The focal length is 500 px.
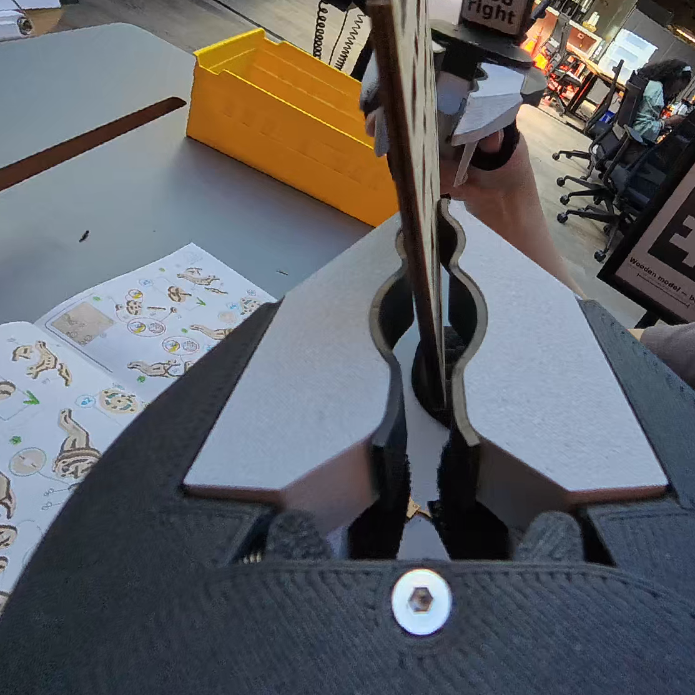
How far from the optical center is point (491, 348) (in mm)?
84

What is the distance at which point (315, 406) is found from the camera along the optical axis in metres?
0.080

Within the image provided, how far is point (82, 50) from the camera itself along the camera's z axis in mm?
646

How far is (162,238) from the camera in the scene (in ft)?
1.575

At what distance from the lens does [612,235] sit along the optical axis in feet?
10.226

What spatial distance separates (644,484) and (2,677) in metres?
0.071

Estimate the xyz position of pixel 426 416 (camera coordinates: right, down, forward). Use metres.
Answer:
(0.074, 0.057, 0.460)

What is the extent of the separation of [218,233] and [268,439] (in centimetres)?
46.8

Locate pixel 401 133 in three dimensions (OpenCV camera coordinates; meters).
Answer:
(0.008, -0.034, 0.074)

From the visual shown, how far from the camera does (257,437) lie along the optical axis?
0.255 feet

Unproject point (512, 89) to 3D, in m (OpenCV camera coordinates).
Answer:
(0.081, -0.127, 0.219)

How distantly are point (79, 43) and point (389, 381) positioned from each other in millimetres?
780

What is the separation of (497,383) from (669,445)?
0.025 meters

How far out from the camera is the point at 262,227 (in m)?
0.547

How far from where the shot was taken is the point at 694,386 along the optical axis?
39.1 cm

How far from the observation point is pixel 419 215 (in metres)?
0.089
